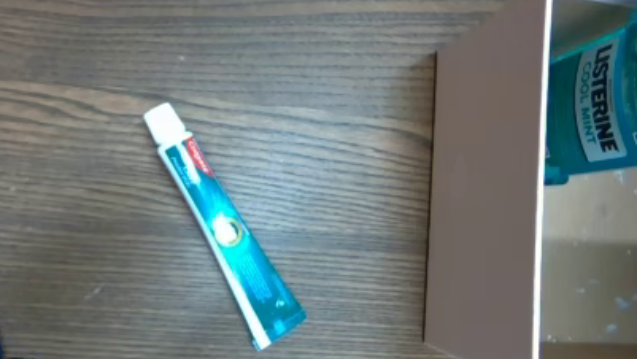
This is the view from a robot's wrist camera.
In three-dimensional space, how far apart are pixel 334,62 and pixel 526,272?
A) 6.5 inches
B) 10.7 inches
C) 3.9 inches
A) 6.5 inches
Figure out whether pixel 526,272 or pixel 334,62 is nearer the camera.
A) pixel 526,272
B) pixel 334,62
A) pixel 526,272
How far does pixel 96,116 lie from the point of view of this shot?
A) 11.0 inches
B) 17.6 inches
C) 28.2 inches
D) 45.3 inches
A) 11.0 inches
the depth at pixel 154,89?
A) 11.4 inches
B) 22.6 inches
A) 11.4 inches
